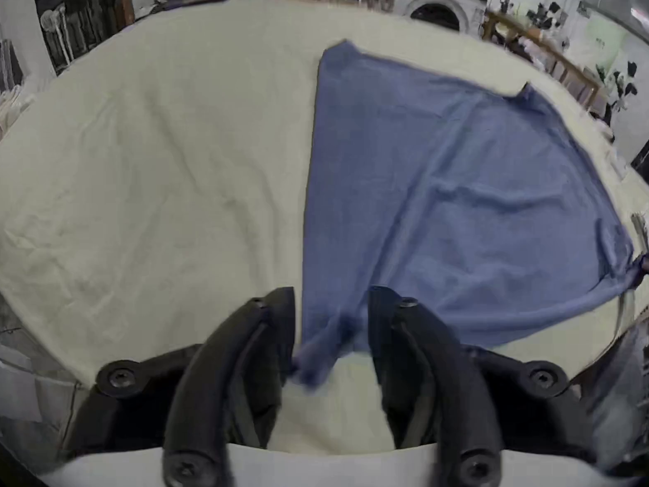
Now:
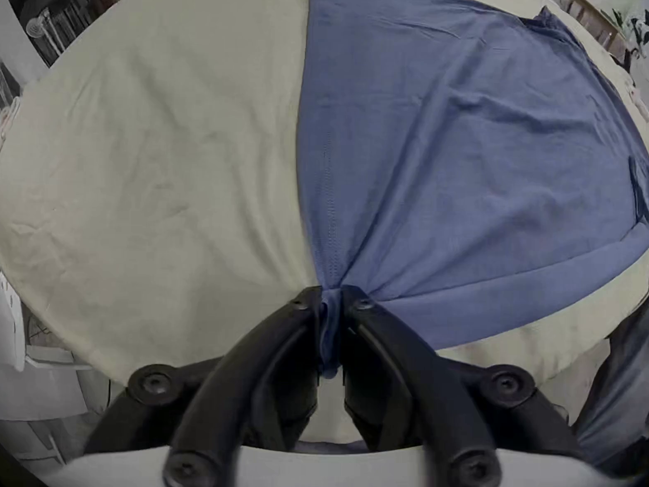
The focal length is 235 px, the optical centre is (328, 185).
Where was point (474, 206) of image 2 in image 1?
[444, 277]
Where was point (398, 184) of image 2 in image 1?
[383, 259]
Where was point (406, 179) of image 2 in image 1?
[389, 255]
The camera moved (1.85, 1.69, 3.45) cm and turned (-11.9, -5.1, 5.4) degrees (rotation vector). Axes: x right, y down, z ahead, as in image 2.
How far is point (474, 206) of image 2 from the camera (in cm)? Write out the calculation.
In image 1: (444, 277)
Lens distortion: too large to triangulate
Depth by eye ≈ 14.7 cm
